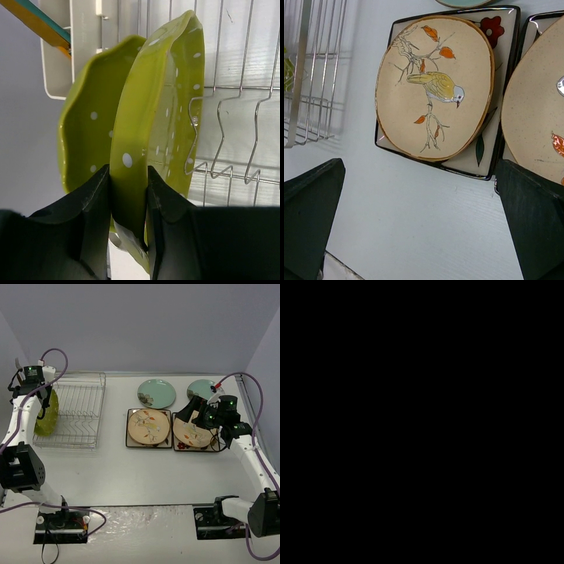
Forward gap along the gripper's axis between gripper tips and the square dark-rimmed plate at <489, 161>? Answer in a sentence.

In the pointing direction, the distance still to close between the jaws and the square dark-rimmed plate at <489, 161> is 88 millimeters.

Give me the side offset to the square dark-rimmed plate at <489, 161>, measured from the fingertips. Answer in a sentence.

Compared with the fingertips, the square dark-rimmed plate at <489, 161> sits off to the side by 84 millimeters right.

